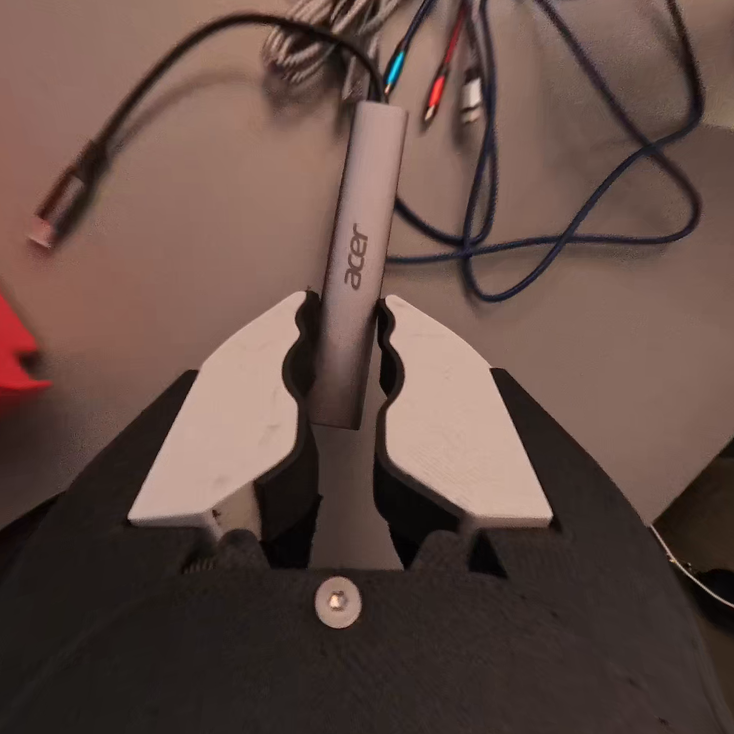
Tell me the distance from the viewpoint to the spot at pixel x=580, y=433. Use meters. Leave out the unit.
0.211
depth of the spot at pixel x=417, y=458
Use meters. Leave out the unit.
0.075
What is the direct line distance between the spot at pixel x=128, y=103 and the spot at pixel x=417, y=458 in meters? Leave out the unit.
0.178
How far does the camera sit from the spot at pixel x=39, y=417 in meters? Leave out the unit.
0.152
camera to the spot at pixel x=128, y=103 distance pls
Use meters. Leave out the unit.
0.146
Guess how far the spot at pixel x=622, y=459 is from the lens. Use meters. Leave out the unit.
0.217
